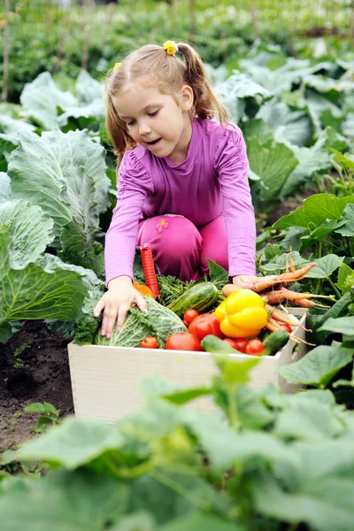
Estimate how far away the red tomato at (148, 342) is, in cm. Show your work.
Edges: (140, 343), (158, 344)
Physical size ≈ 7.9 cm
Size in the image = √((158 − 140)² + (344 − 343)²) = 18 px
Focal length ≈ 630 px
Depth = focal length × physical size / size in the image = 630 × 7.9 / 18 = 276.5 cm
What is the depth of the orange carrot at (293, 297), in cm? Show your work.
Edges: (265, 297), (331, 295)
Physical size ≈ 30.1 cm
Size in the image = √((331 − 265)² + (297 − 295)²) = 66 px
Depth = focal length × physical size / size in the image = 630 × 30.1 / 66 = 287.3 cm
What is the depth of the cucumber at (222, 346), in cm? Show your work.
Edges: (201, 347), (239, 351)
Physical size ≈ 15.5 cm
Size in the image = √((239 − 201)² + (351 − 347)²) = 38 px
Depth = focal length × physical size / size in the image = 630 × 15.5 / 38 = 257.0 cm
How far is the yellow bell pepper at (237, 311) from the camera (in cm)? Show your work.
Edges: (214, 314), (267, 314)
Physical size ≈ 22.6 cm
Size in the image = 267 − 214 = 53 px
Depth = focal length × physical size / size in the image = 630 × 22.6 / 53 = 268.6 cm
